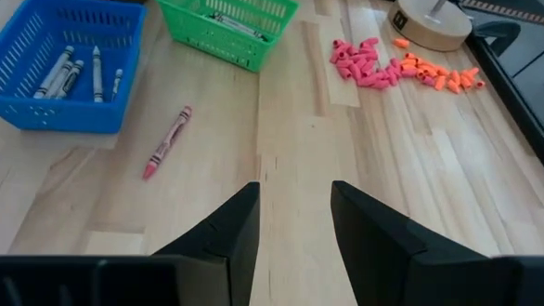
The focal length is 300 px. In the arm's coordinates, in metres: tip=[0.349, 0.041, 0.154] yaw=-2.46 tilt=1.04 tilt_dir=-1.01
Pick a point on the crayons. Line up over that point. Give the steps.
Crayons: pixel (167, 143)
Going straight down, the gripper lands at: (241, 292)
Offset right in the picture ~ -0.081 m
Offset up in the picture ~ 0.127 m
Picture right, in the arm's axes = (cos(yaw), sin(yaw)) = (cos(-2.46), sin(-2.46)) = (-0.777, -0.630)
Picture up, in the arm's axes = (-sin(yaw), cos(yaw)) = (0.630, -0.777)
Move = offset right * picture right + offset up * picture up = -0.081 * (-0.777, -0.630) + 0.127 * (0.630, -0.777) = (0.143, -0.048) m
Goal = tip + move = (0.349, 0.041) + (0.143, -0.048) = (0.492, -0.007) m
Distance to move = sqrt(0.143**2 + (-0.048)**2) = 0.151 m
Lined up already (within 0.02 m)? 0.151 >= 0.02, so no
